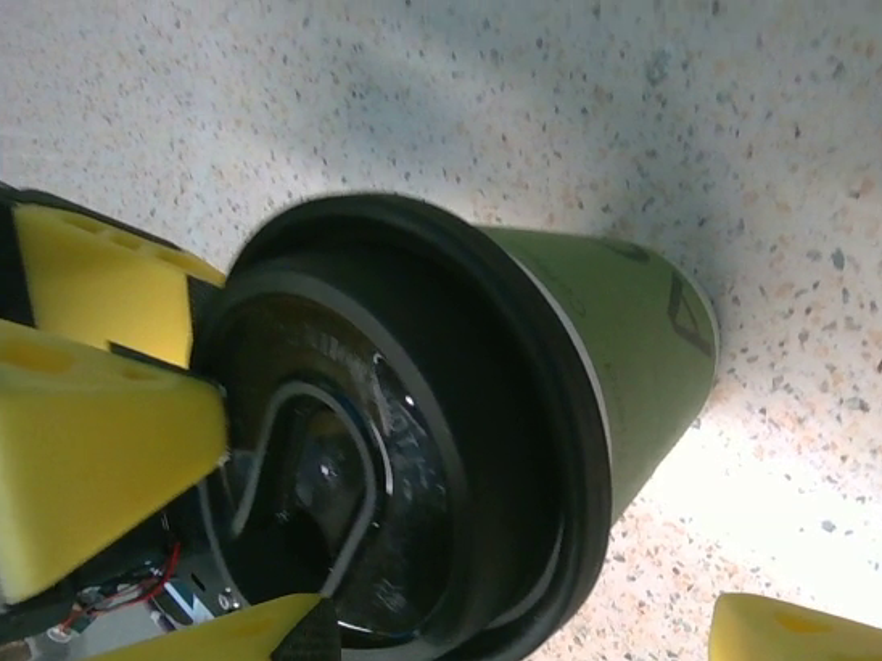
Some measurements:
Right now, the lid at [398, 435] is three centimetres from the gripper tips.
